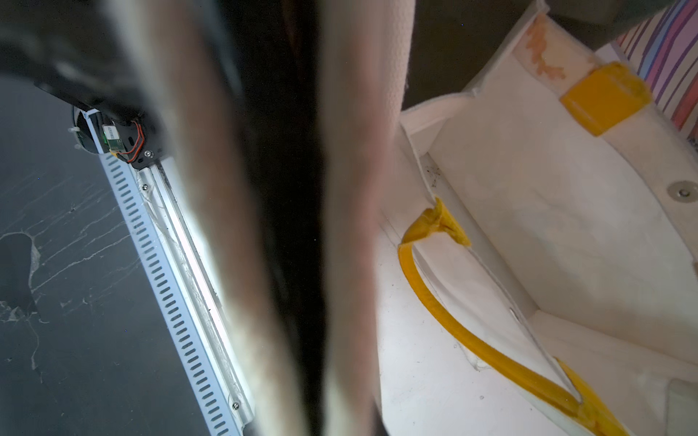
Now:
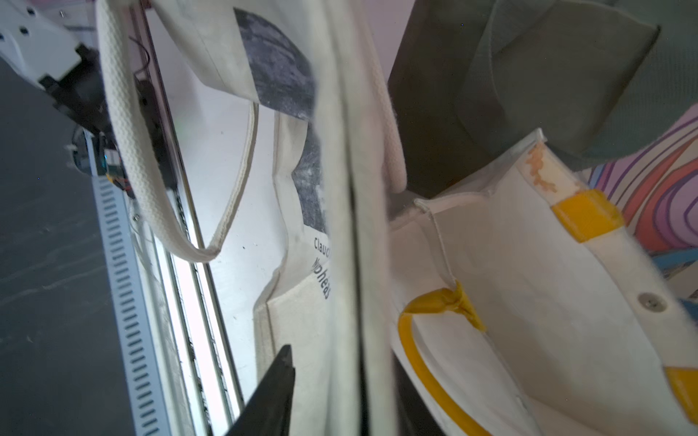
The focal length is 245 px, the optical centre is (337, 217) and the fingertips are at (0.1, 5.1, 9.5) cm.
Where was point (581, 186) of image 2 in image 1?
[596, 63]
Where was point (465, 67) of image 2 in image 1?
out of view
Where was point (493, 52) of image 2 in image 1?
out of view
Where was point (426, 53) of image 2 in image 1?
out of view
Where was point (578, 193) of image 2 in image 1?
[592, 72]
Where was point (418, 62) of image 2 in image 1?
out of view
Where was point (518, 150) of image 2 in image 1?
[514, 33]
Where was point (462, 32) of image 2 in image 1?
out of view
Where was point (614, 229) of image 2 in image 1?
[639, 109]
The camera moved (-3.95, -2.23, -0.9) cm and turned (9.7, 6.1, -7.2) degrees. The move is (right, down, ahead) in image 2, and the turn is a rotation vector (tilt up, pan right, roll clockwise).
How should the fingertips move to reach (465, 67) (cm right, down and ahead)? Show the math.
Same point in image 1: out of view, so can't triangulate
Depth ≈ 23.2 cm
Right of the camera ≈ 12.1 cm
Down from the camera ≈ -13.4 cm
Offset = (right, down, depth) - fingertips = (12.1, -13.4, 23.2) - (0.1, 5.1, 9.5) = (12.0, -18.5, 13.7) cm
Would the fingertips close on that exact spot? no
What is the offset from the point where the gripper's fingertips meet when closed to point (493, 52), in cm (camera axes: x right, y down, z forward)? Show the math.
Same point in image 1: out of view, so can't triangulate
Depth ≈ 20.5 cm
Right of the camera ≈ 13.1 cm
Down from the camera ≈ -13.0 cm
Offset = (right, down, depth) - fingertips = (13.1, -13.0, 20.5) - (0.1, 5.1, 9.5) = (13.0, -18.1, 11.0) cm
Would the fingertips close on that exact spot? no
